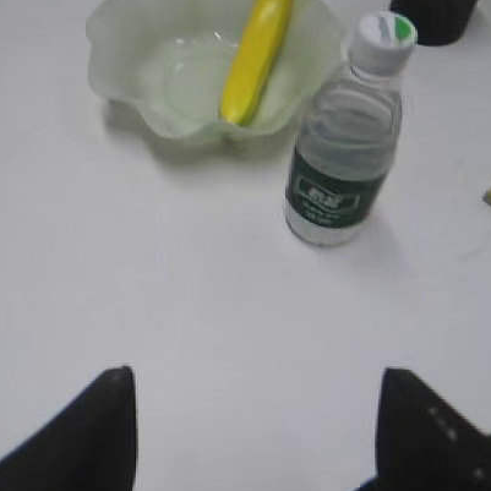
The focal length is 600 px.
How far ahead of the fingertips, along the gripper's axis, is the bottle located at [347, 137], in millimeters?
252 mm
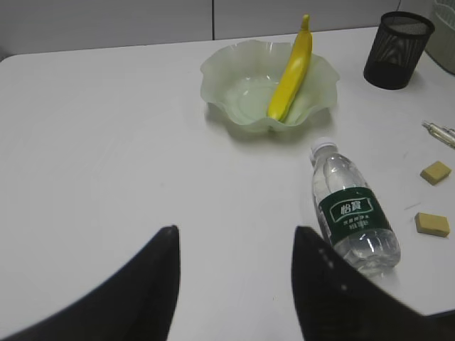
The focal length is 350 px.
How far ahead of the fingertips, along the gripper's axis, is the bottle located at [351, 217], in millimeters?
218 mm
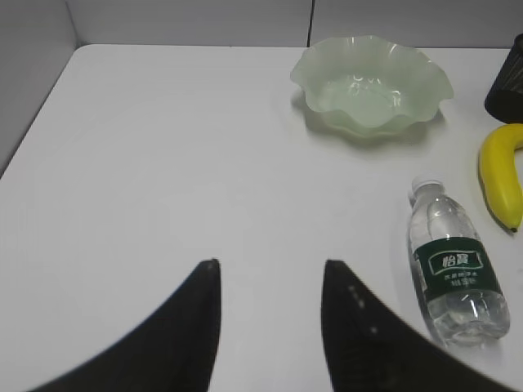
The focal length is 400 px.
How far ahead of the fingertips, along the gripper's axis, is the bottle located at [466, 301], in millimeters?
176 mm
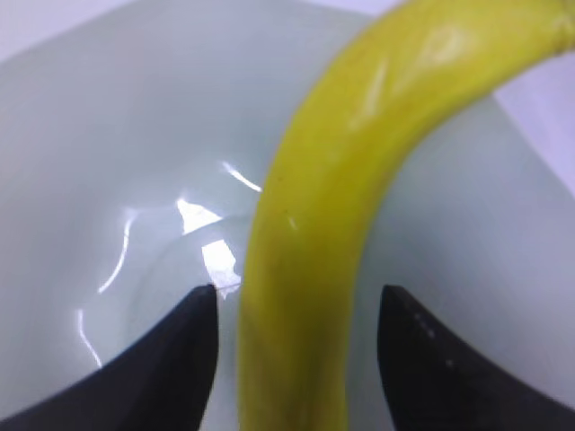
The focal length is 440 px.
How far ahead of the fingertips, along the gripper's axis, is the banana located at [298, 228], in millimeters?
42 mm
